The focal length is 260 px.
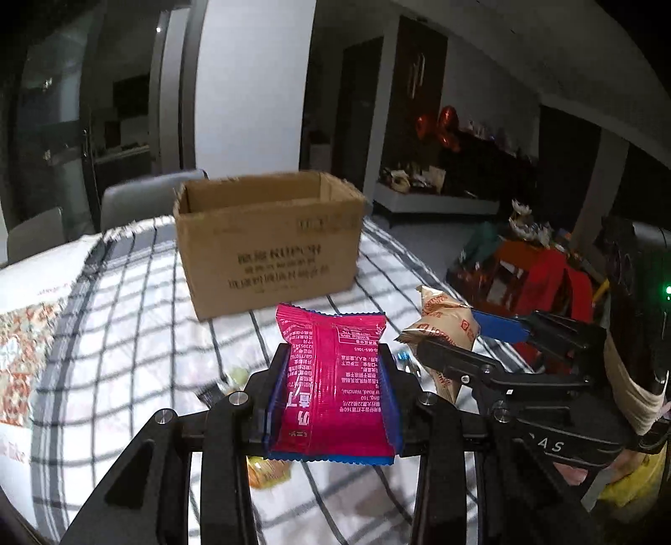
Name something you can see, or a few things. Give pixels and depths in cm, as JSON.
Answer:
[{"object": "gold packet", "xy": [444, 330], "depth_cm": 13.8}, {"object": "grey chair", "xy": [146, 201], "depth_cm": 57.7}, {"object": "pink snack packet", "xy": [331, 377], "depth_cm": 10.3}, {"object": "open cardboard box", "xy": [268, 243], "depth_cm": 28.6}]

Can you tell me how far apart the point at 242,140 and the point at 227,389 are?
1.340m

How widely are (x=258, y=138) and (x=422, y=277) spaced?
1.216m

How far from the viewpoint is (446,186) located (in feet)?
8.422

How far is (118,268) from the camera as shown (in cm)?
38.5

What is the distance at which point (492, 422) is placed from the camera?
6.3cm

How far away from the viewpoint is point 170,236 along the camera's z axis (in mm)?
502

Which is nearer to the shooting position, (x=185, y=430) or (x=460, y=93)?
(x=185, y=430)

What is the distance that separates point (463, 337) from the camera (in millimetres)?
139

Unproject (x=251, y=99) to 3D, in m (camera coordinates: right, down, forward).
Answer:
(-0.419, -0.970, 1.041)

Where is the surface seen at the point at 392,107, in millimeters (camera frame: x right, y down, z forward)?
(590, -1733, 2035)

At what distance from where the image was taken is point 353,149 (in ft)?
9.361

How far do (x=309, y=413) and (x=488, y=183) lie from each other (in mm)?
3730

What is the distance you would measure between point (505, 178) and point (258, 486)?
13.415ft

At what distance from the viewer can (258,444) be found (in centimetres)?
6.4

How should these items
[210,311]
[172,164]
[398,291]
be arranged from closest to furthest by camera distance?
1. [210,311]
2. [398,291]
3. [172,164]

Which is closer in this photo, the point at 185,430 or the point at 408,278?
the point at 185,430

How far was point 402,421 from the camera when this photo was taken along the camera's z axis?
0.072m
